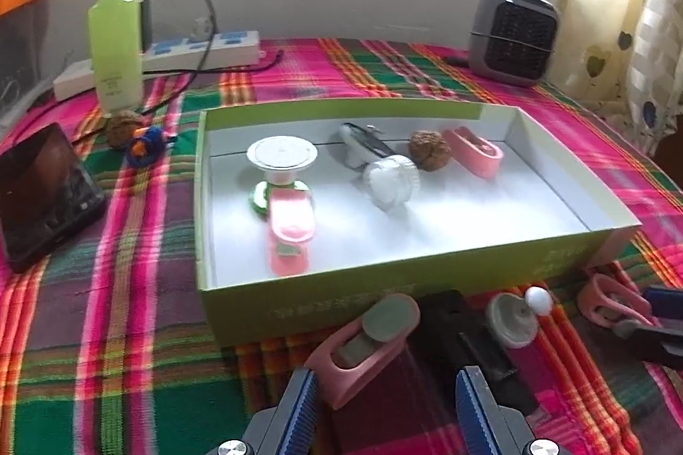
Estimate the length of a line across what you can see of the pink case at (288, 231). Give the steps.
Physical size ≈ 1.9 cm
Edge pixels: (268, 231), (314, 231)
Apparent size = 314 - 268 = 46 px
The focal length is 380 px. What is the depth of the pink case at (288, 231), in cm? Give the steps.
Depth = focal length * physical size / apparent size = 380 * 1.9 / 46 = 15.7 cm
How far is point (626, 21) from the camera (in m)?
0.52
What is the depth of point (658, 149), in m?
0.84
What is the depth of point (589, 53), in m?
0.58
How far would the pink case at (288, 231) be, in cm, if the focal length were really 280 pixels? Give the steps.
Depth = focal length * physical size / apparent size = 280 * 1.9 / 46 = 11.6 cm
